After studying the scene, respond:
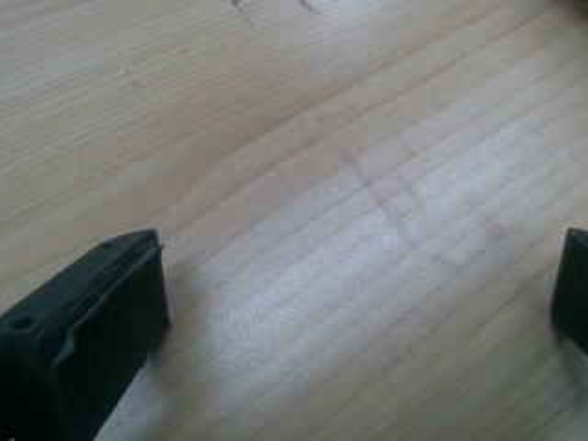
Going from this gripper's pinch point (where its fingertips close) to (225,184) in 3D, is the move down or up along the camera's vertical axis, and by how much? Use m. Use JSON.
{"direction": "up", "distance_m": 0.018}

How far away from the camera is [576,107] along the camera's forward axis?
0.116m

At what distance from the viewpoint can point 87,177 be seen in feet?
0.384

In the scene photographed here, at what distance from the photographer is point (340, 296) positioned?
9.9 centimetres

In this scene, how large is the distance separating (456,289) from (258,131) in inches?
2.79

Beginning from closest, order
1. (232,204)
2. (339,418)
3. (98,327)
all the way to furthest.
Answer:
(98,327) → (339,418) → (232,204)

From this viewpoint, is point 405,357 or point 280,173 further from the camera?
point 280,173

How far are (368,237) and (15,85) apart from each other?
12.1 centimetres

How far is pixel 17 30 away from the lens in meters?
0.140

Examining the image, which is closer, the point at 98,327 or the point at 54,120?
the point at 98,327

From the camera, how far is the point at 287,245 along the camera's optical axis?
105mm

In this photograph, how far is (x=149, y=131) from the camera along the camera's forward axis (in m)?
0.122

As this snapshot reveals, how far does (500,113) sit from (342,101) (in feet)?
0.158

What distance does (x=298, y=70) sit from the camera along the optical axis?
12.7 centimetres

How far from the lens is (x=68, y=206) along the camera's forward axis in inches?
4.48

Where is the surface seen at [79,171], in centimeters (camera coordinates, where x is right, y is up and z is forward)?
(-6.1, 1.4, 11.8)

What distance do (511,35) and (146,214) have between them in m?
0.129

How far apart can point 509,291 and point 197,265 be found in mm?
80

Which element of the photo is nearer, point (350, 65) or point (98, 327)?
point (98, 327)

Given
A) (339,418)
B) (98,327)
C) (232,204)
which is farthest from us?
(232,204)

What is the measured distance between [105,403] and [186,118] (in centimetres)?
8.2

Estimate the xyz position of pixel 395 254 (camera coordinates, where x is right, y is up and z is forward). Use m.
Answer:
(0.027, -0.009, 0.103)

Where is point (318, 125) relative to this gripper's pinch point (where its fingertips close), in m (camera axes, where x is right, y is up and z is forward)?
(-0.009, 0.036, 0.006)

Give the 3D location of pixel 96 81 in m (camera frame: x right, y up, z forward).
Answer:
(-0.063, 0.044, 0.130)

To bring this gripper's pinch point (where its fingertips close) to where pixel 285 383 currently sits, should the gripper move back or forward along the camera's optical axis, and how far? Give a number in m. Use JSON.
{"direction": "back", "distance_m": 0.020}

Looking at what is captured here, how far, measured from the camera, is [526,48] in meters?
0.126

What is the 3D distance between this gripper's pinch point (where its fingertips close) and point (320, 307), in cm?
2.2
